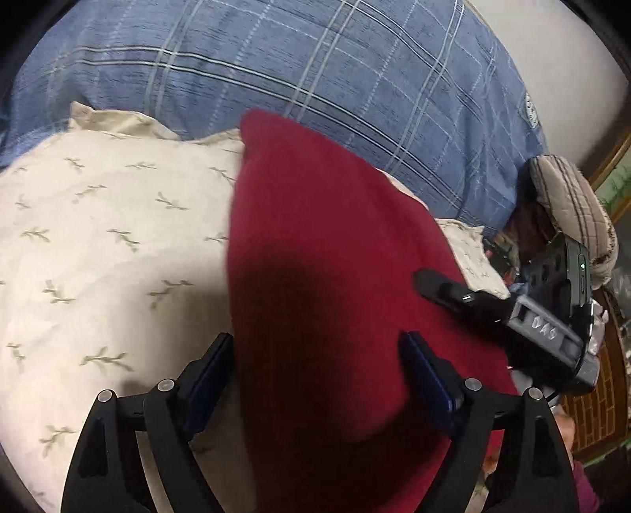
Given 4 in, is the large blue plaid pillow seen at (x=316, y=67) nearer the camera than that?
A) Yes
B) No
B
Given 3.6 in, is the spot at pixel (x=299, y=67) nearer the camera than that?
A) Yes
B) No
B
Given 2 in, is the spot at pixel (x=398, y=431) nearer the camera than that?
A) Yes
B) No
B
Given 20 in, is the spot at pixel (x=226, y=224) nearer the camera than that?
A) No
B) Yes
B
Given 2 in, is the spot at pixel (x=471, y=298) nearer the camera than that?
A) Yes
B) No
B
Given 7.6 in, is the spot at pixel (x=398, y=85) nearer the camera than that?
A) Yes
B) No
B
